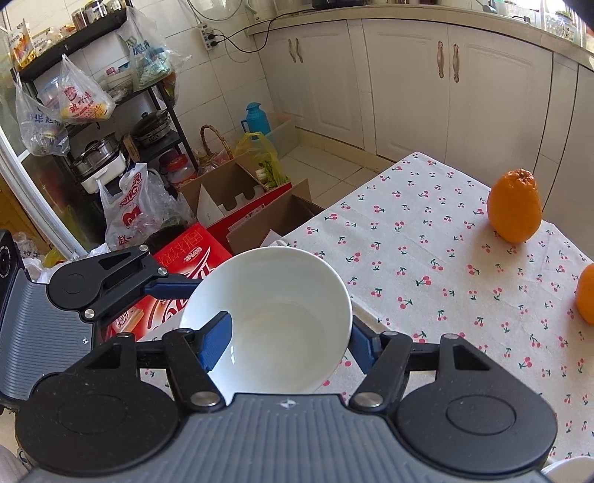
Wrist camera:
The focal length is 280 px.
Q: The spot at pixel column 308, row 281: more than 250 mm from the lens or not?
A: No.
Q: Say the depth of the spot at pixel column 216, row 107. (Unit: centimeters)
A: 151.2 cm.
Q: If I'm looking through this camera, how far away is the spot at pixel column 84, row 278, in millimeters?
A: 154 mm.
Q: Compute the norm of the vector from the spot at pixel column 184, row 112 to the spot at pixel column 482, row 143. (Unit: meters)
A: 1.552 m.
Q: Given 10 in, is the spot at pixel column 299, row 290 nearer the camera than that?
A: Yes.
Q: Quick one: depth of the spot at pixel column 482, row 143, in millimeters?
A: 762 mm.
